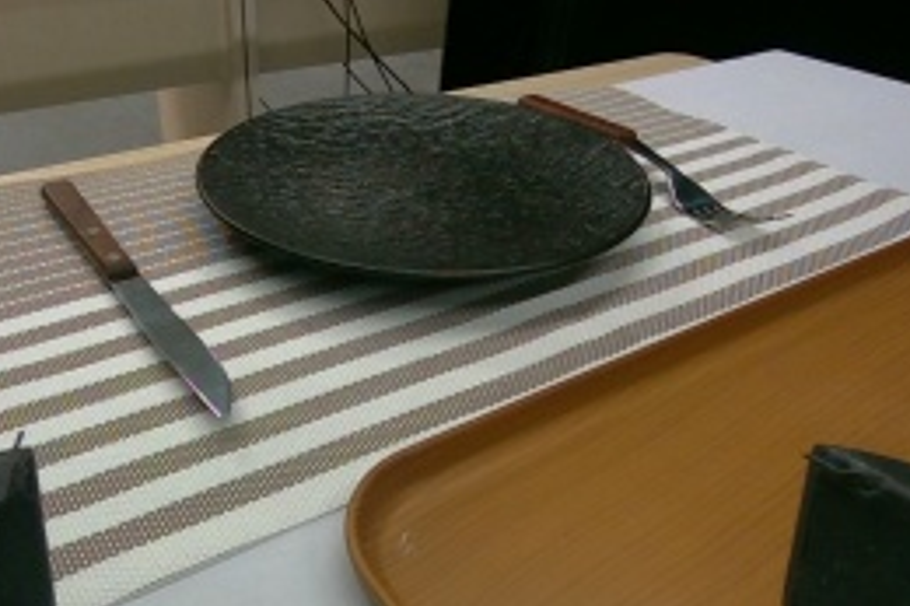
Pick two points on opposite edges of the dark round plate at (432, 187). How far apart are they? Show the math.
Physical size ≈ 20.2 cm
Edges: (201, 187), (645, 187)
Size in pixels = 645 - 201 = 444 px
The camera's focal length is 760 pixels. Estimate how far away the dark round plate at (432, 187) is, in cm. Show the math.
Distance = focal length × physical size / size in pixels = 760 × 20.2 / 444 = 34.6 cm
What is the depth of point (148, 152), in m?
0.45
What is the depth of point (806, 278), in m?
0.33
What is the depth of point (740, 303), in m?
0.32
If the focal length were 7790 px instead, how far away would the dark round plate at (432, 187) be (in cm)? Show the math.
Distance = focal length × physical size / size in pixels = 7790 × 20.2 / 444 = 354.4 cm
